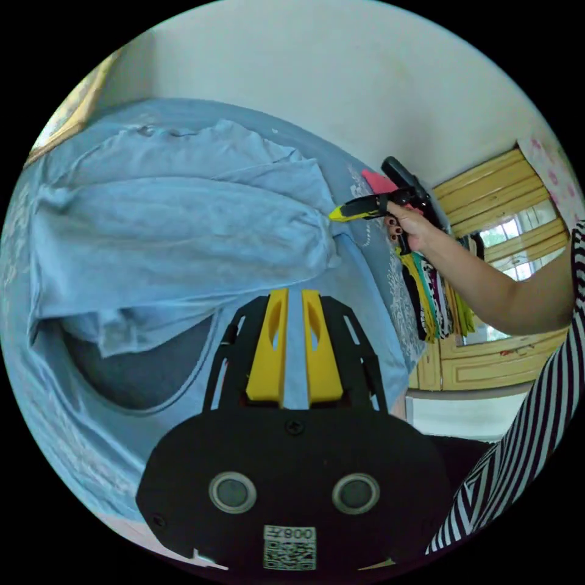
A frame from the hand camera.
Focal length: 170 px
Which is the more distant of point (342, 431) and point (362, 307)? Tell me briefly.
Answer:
Between point (342, 431) and point (362, 307), the more distant from the lens is point (362, 307).
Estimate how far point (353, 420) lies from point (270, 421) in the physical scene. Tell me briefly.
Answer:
Going straight from point (270, 421) to point (353, 420) covers 1.1 in.
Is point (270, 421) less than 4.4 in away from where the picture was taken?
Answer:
yes
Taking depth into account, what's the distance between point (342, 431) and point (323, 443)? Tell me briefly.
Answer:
A string stretched from point (342, 431) to point (323, 443) would measure 0.3 in.
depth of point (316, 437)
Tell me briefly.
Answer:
Point (316, 437) lies at roughly 1.7 in from the camera.
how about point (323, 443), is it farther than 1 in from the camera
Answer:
yes
